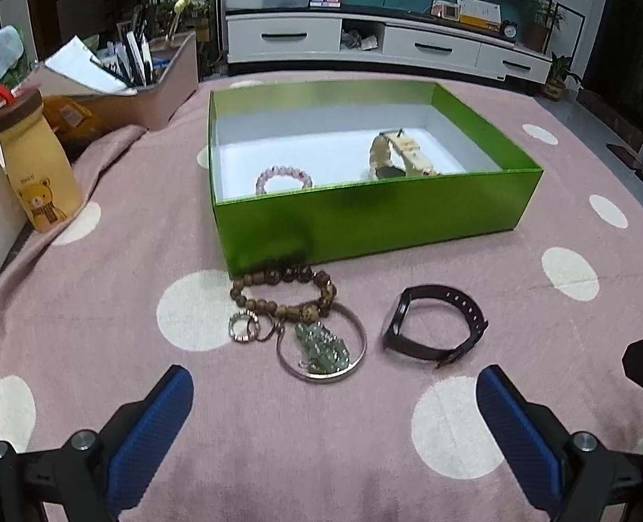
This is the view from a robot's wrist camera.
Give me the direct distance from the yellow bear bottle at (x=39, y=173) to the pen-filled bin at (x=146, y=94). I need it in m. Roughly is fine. 0.19 m
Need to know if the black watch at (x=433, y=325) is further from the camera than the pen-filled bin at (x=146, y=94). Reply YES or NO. NO
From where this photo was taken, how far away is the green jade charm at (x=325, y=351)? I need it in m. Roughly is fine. 0.21 m
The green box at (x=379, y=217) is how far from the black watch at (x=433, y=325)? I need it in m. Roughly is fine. 0.09 m
